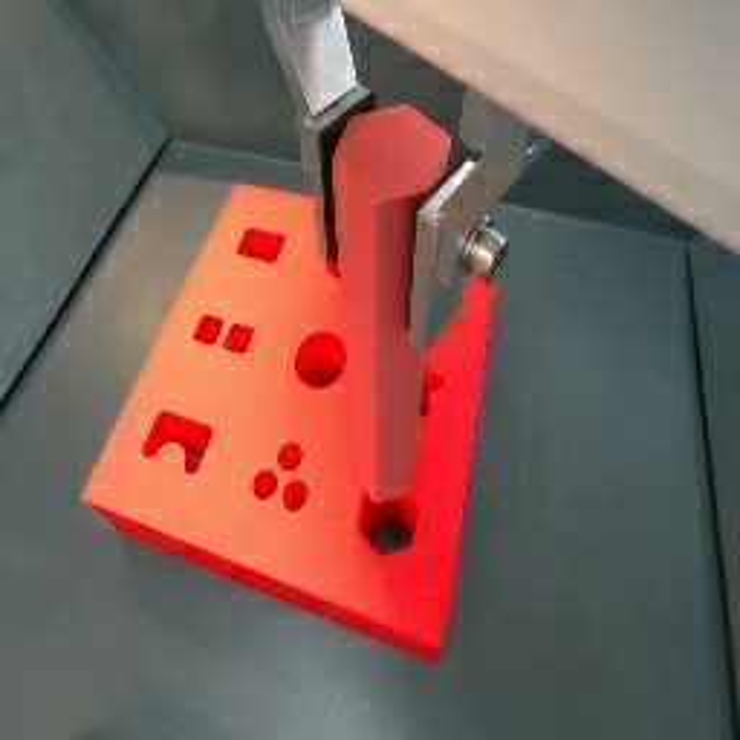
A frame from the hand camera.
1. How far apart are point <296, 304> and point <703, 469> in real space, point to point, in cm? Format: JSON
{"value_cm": 30.1}
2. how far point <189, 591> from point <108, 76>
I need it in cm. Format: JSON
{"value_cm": 40.8}
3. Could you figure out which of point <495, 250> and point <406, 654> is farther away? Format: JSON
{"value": "point <406, 654>"}
